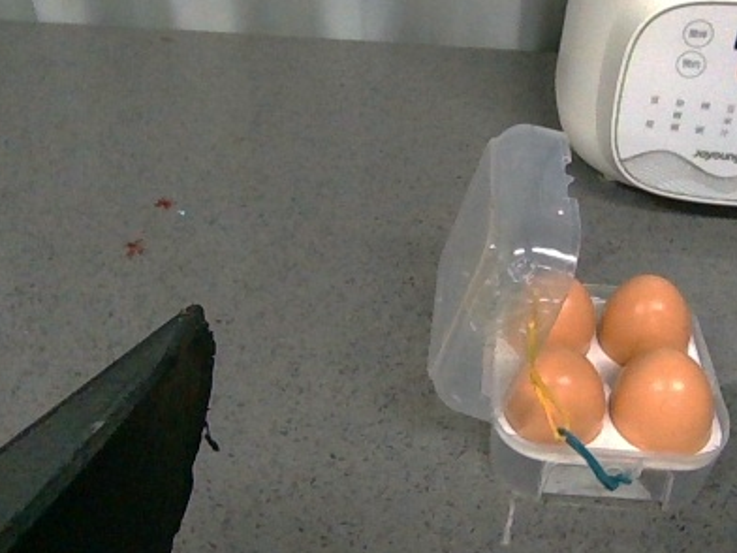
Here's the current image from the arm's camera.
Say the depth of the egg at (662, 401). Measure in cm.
30.2 cm
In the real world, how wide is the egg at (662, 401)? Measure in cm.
4.1 cm
